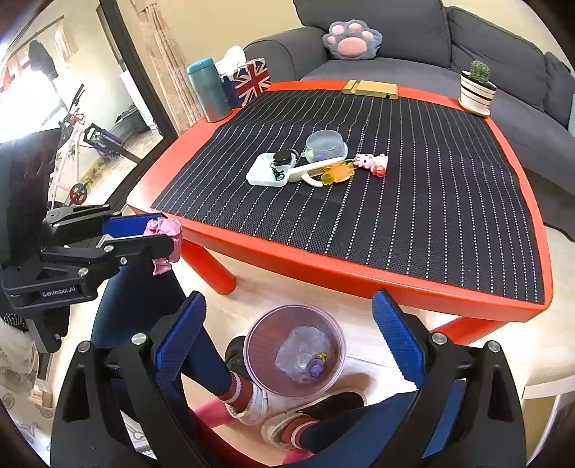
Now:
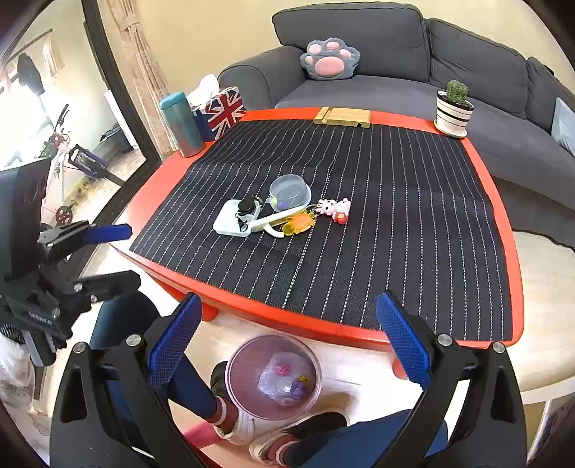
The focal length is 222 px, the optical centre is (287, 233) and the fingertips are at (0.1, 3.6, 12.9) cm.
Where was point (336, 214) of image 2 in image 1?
[374, 167]
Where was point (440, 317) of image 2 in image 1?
[481, 271]
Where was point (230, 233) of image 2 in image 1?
[264, 183]
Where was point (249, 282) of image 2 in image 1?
[286, 228]
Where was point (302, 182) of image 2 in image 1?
[339, 137]
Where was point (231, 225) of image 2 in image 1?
[266, 175]
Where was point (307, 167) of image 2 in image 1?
[341, 127]
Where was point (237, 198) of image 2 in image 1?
[271, 152]
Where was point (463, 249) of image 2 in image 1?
[496, 211]
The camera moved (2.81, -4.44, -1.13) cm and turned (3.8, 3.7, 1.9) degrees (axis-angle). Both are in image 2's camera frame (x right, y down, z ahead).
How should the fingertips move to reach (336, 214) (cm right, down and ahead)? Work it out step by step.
Match in image 1: (374, 167)
Lens distortion: too large to triangulate
Depth by eye ≈ 27.4 cm
Right of the camera ≈ 6.2 cm
Down from the camera ≈ -2.4 cm
From the fingertips = (right, down, depth) − fingertips = (6.2, -2.4, 27.4) − (0.1, 3.6, 12.9) = (6.1, -6.0, 14.5) cm
Between the fingers? no
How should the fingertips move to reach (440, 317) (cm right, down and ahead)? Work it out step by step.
Match in image 1: (481, 271)
Lens distortion: too large to triangulate
Depth by eye ≈ 17.8 cm
Right of the camera ≈ 15.9 cm
Down from the camera ≈ 8.7 cm
From the fingertips = (right, down, depth) − fingertips = (15.9, 8.7, 17.8) − (0.1, 3.6, 12.9) = (15.8, 5.1, 4.9) cm
Between the fingers? no
